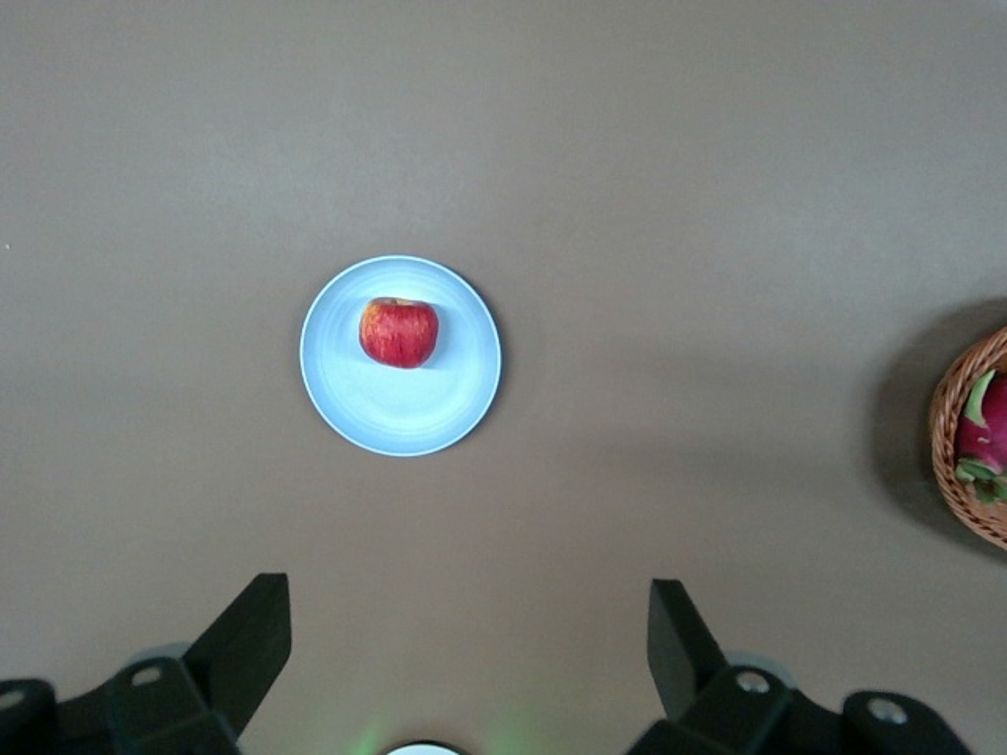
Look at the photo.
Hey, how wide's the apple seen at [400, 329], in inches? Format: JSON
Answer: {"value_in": 2.8}
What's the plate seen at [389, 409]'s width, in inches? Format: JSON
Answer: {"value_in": 7.8}
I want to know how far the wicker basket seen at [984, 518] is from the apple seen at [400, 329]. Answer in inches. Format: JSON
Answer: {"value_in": 22.5}
